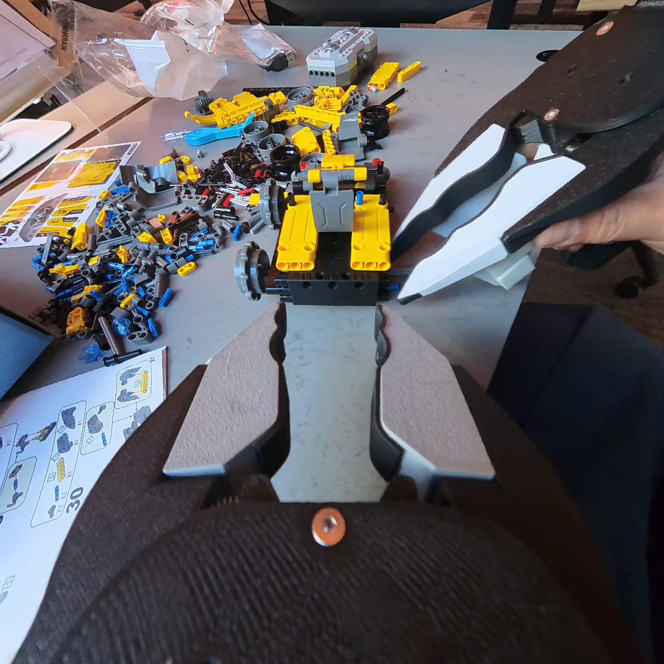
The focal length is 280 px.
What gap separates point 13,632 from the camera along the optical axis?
12.6cm

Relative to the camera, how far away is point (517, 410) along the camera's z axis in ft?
0.861

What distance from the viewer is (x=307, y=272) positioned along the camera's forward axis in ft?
0.575

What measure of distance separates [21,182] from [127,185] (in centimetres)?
20.0

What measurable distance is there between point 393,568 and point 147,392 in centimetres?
19.7

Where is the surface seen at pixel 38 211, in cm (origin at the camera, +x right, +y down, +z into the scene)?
(-33.8, -13.9, 32.1)

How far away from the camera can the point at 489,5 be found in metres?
1.940

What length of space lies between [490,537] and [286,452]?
0.166 feet

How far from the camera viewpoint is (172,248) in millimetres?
249

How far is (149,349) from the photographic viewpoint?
0.207m

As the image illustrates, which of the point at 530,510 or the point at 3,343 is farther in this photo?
the point at 3,343

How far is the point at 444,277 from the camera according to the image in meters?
0.160

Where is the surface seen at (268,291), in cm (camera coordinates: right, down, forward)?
(-4.2, -2.7, 18.5)

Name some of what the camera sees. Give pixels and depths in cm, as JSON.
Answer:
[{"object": "grey battery box", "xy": [341, 57], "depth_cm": 33.6}, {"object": "grey table", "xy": [449, 118], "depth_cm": 30.1}]

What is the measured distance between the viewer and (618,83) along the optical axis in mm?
117

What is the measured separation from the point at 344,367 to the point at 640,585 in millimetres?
218

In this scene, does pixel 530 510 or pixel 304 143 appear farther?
pixel 304 143

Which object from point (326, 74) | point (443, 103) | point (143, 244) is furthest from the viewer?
point (326, 74)
